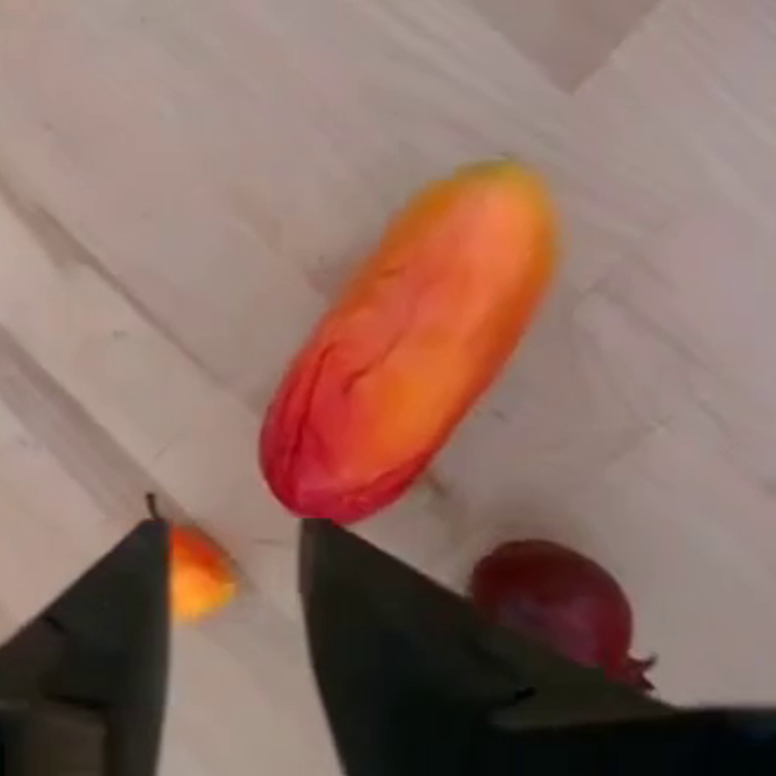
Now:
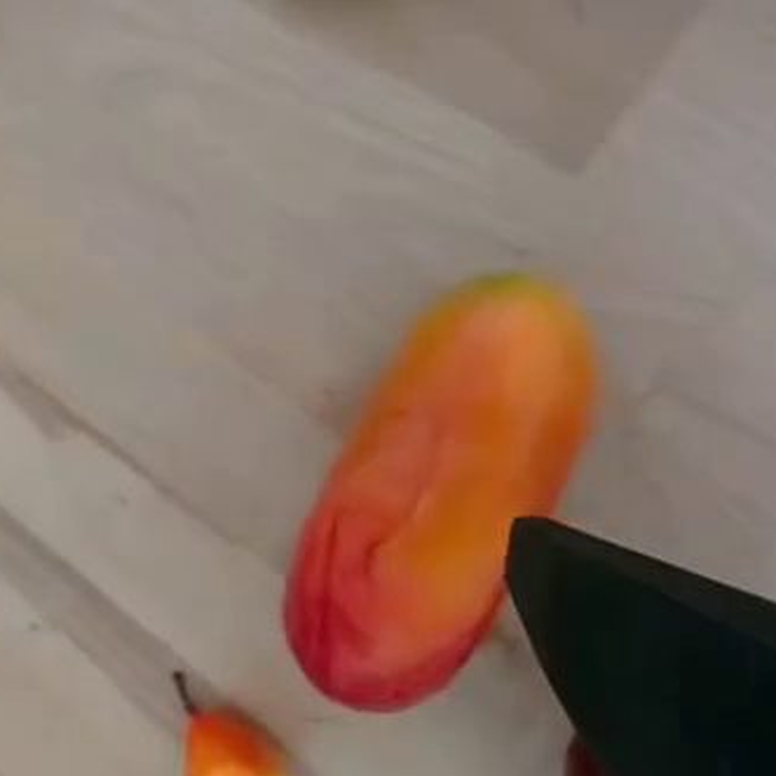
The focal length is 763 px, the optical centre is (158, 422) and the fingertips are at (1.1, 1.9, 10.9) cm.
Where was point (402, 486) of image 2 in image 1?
[382, 334]
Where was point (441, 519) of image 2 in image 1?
[411, 363]
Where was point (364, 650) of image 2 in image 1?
[329, 468]
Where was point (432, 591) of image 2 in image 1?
[393, 424]
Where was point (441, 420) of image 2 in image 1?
[423, 283]
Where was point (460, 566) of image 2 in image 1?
[419, 403]
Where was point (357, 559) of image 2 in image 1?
[336, 389]
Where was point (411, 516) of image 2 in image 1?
[384, 361]
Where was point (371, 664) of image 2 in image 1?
[333, 482]
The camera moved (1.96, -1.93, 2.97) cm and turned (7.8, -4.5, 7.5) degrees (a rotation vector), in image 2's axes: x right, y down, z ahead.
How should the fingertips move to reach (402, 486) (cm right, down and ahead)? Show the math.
In image 1: (382, 334)
Lens distortion: small
With the camera's turn undone = (382, 334) rotated by (-7.8, 4.5, -7.5) degrees = (439, 404)
Disparity in y = 404 - 486 = -82 px
Pixels from centre = 404 - 422 = -18 px
Depth = (focal length * move down - pixels from centre * move ahead) / disparity = (763 * (-1.93) - (-18) * 2.97) / (-82) = (-1472.59 - (-53.46)) / (-82) = -1419.13 / (-82) = 17.3 cm
Right of the camera = (x - centre x) * depth / focal length = (402 - 158) * 17.3 / 763 = 5.5 cm
Down from the camera = (y - centre y) * depth / focal length = (486 - 422) * 17.3 / 763 = 1.5 cm
Offset = (right, down, depth) - fingertips = (5.5, 1.5, 17.3) - (1.1, 1.9, 10.9) = (4.4, -0.4, 6.4) cm
Would closing now pinch that exact spot? no
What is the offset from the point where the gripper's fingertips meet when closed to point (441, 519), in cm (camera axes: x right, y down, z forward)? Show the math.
In image 1: (411, 363)
Lens distortion: small
With the camera's turn undone = (411, 363) rotated by (-7.8, 4.5, -7.5) degrees = (475, 429)
Disparity in y = 429 - 519 = -90 px
Pixels from centre = 429 - 422 = 7 px
Depth = (focal length * move down - pixels from centre * move ahead) / disparity = (763 * (-1.93) - 7 * 2.97) / (-90) = (-1472.59 - 20.79) / (-90) = -1493.38 / (-90) = 16.6 cm
Right of the camera = (x - centre x) * depth / focal length = (441 - 158) * 16.6 / 763 = 6.2 cm
Down from the camera = (y - centre y) * depth / focal length = (519 - 422) * 16.6 / 763 = 2.1 cm
Offset = (right, down, depth) - fingertips = (6.2, 2.1, 16.6) - (1.1, 1.9, 10.9) = (5.1, 0.2, 5.7) cm
Would closing now pinch that exact spot? no
